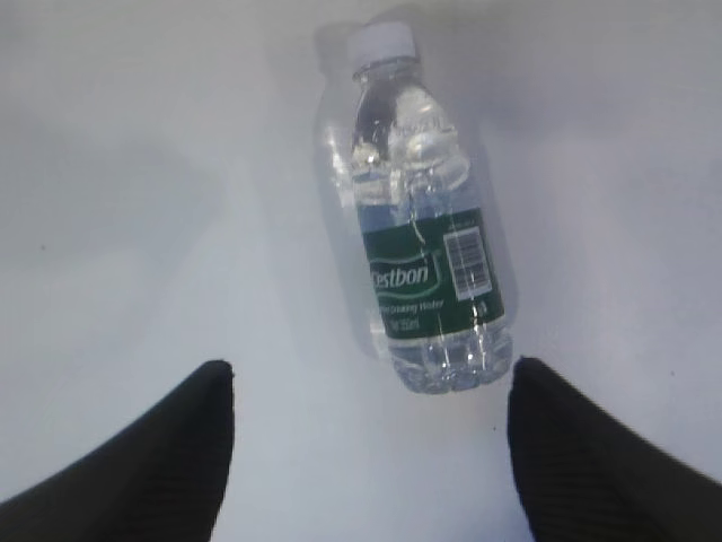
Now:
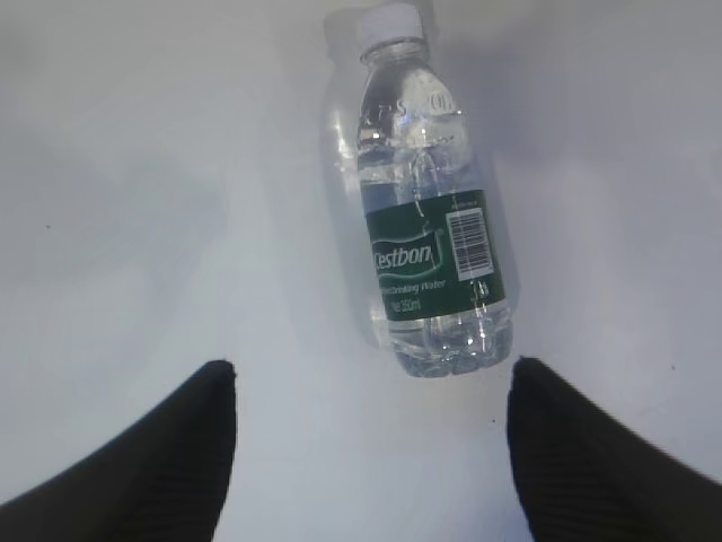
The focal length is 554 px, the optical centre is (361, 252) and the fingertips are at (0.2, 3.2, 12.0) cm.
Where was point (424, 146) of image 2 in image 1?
[419, 167]
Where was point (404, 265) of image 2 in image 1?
[402, 286]
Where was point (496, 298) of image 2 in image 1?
[495, 315]
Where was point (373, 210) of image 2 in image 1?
[370, 231]
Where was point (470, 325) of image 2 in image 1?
[470, 342]
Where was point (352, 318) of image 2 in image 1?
[350, 331]
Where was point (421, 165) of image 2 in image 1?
[417, 186]
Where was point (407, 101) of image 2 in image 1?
[401, 121]
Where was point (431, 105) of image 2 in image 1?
[425, 125]
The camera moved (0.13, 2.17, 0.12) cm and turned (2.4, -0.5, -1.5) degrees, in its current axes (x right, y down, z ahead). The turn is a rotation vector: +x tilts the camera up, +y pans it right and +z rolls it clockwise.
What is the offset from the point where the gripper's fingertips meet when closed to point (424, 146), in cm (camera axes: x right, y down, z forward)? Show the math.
Same point in image 1: (419, 167)
Lens distortion: small
Without the rotation = (419, 167) rotated by (-2.4, 0.5, 1.5) degrees = (425, 192)
Disparity in y = 192 - 146 = 46 px
Pixels from centre = 192 - 252 = -60 px
Depth = (focal length * move down - pixels from centre * move ahead) / disparity = (554 * 2.17 - (-60) * 0.12) / 46 = (1202.18 - (-7.2)) / 46 = 1209.38 / 46 = 26.3 cm
Right of the camera = (x - centre x) * depth / focal length = (424 - 361) * 26.3 / 554 = 3.0 cm
Down from the camera = (y - centre y) * depth / focal length = (146 - 252) * 26.3 / 554 = -5.0 cm
Offset = (right, down, depth) - fingertips = (3.0, -5.0, 26.3) - (0.2, 3.2, 12.0) = (2.8, -8.2, 14.3) cm
Would the fingertips close on that exact spot? no
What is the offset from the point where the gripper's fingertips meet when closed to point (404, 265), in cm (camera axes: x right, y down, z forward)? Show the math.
Same point in image 1: (402, 286)
Lens distortion: small
Without the rotation = (402, 286) rotated by (-2.4, 0.5, 1.5) degrees = (406, 311)
Disparity in y = 311 - 265 = 46 px
Pixels from centre = 311 - 252 = 59 px
Depth = (focal length * move down - pixels from centre * move ahead) / disparity = (554 * 2.17 - 59 * 0.12) / 46 = (1202.18 - 7.08) / 46 = 1195.1 / 46 = 26.0 cm
Right of the camera = (x - centre x) * depth / focal length = (404 - 361) * 26.0 / 554 = 2.0 cm
Down from the camera = (y - centre y) * depth / focal length = (265 - 252) * 26.0 / 554 = 0.6 cm
Offset = (right, down, depth) - fingertips = (2.0, 0.6, 26.0) - (0.2, 3.2, 12.0) = (1.8, -2.6, 14.0) cm
Would the fingertips close on that exact spot? no
